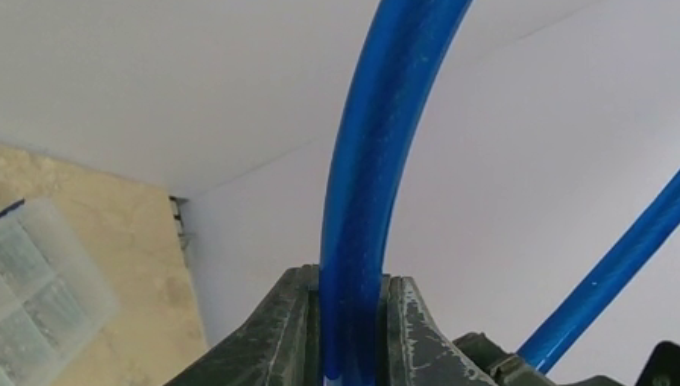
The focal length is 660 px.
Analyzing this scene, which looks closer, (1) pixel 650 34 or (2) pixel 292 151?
(1) pixel 650 34

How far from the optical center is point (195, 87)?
2.270ft

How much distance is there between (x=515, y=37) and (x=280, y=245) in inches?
16.20

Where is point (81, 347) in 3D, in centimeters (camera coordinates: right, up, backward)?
(-23.5, -14.0, -61.9)

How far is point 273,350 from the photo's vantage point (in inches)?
3.73

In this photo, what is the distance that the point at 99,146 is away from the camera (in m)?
0.75

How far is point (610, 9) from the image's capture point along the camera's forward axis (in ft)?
2.47

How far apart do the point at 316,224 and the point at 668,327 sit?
0.45 m

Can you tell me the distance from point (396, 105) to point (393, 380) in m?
0.04

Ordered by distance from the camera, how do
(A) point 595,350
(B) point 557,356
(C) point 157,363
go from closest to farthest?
(B) point 557,356, (A) point 595,350, (C) point 157,363

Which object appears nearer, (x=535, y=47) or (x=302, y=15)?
(x=302, y=15)

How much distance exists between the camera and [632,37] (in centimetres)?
73.7

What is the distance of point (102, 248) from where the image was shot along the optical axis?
752 mm

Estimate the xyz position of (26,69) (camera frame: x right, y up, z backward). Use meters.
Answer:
(-0.271, 0.108, -0.585)

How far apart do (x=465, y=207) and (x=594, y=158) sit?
163mm

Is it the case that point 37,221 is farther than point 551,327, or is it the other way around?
point 37,221

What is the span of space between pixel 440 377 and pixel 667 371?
274mm

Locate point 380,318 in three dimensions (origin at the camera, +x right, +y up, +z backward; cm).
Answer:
(0.7, -2.2, -11.7)

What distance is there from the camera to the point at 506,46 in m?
0.80

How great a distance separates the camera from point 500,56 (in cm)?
80.6

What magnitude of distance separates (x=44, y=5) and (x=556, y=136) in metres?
0.55

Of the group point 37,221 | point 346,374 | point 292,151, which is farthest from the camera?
point 292,151

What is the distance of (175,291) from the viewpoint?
0.84 metres
